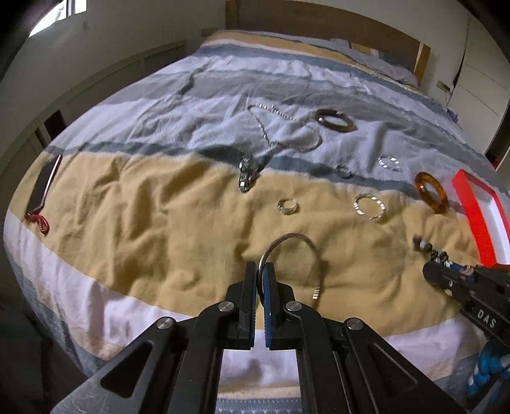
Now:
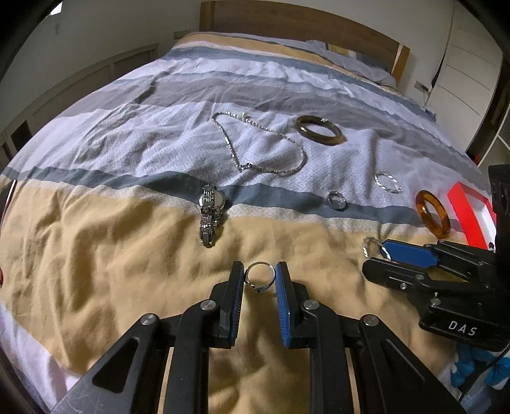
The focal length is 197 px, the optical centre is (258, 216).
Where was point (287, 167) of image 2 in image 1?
[305, 145]
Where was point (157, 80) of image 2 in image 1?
[194, 76]
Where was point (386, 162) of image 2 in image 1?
[391, 148]
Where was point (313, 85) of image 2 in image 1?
[333, 83]
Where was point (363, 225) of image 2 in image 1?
[363, 190]
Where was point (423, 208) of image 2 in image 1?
[421, 185]
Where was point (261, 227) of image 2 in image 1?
[284, 182]
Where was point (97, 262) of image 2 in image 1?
[156, 204]
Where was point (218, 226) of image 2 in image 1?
[252, 181]
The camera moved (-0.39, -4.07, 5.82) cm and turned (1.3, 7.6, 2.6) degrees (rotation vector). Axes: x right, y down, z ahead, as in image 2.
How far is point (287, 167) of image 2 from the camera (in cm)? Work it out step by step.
In image 1: (305, 145)
Lens distortion: too large to triangulate
Depth ≈ 19.8 cm
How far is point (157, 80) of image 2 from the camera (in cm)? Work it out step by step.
In image 1: (194, 76)
Lens distortion: too large to triangulate
Depth ≈ 36.9 cm
